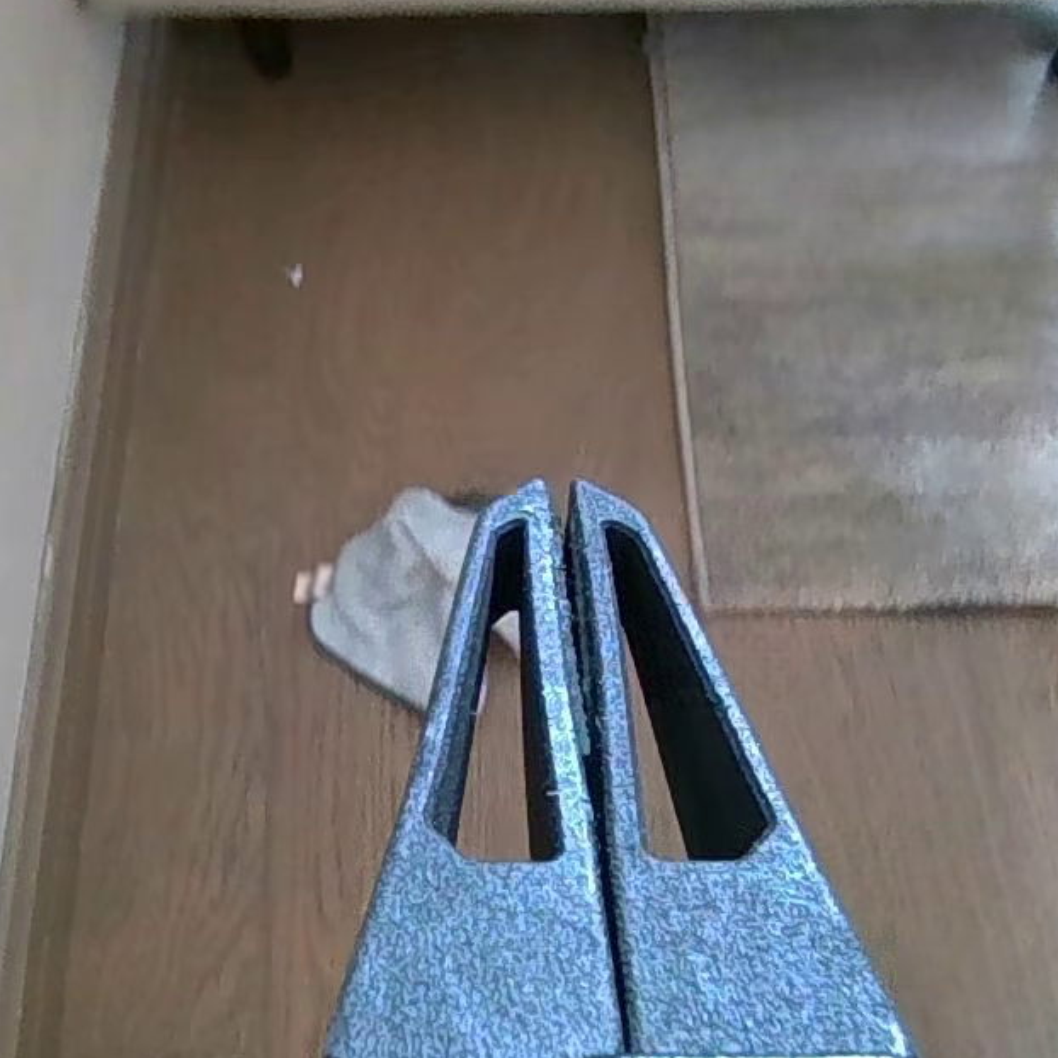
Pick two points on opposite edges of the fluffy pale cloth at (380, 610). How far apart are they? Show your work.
Actual span: about 12.8 cm
Opposite edges: (363, 678), (413, 489)
Span in the image = sqrt((413 - 363)^2 + (678 - 489)^2) = 196 px
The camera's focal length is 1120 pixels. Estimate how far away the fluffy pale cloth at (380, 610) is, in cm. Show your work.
Distance = focal length * actual span / span in the image = 1120 * 12.8 / 196 = 73.1 cm
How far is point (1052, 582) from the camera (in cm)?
73.5
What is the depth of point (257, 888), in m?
0.686
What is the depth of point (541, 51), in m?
0.908
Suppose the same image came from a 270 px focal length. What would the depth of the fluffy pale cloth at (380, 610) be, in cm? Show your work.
Distance = focal length * actual span / span in the image = 270 * 12.8 / 196 = 17.6 cm
